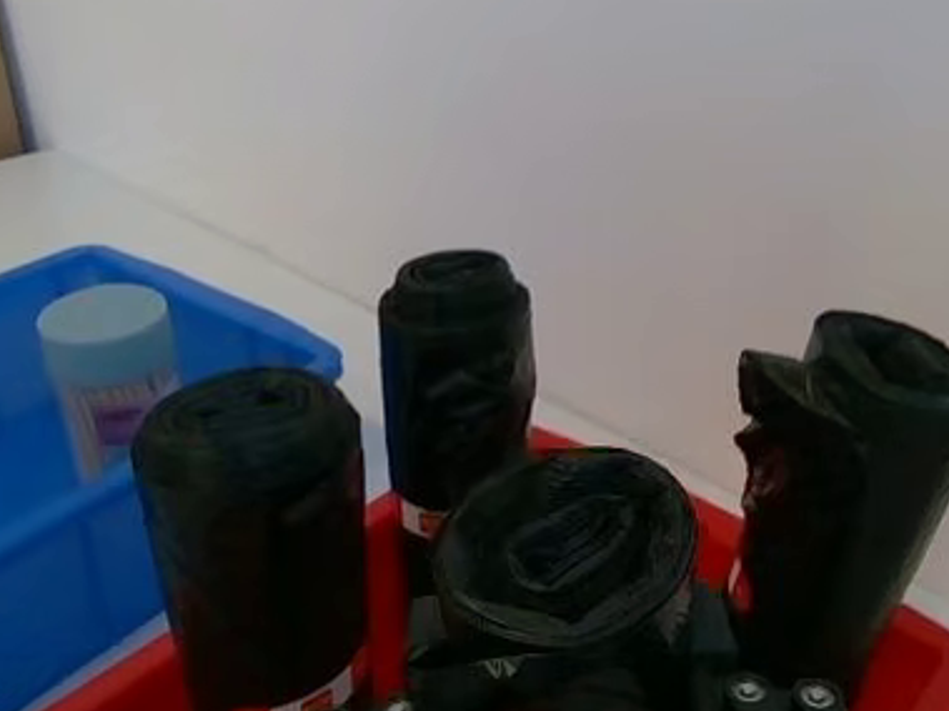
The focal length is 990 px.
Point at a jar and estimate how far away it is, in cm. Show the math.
Position in the image: (106, 364)
Opposite edges: (57, 394), (176, 354)
Size in the image = √((176 − 57)² + (394 − 354)²) = 126 px
True size ≈ 4.7 cm
Distance = focal length × true size ÷ size in the image = 990 × 4.7 ÷ 126 = 36.9 cm
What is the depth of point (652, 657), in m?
0.141
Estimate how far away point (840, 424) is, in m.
0.214
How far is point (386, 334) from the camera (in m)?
0.260
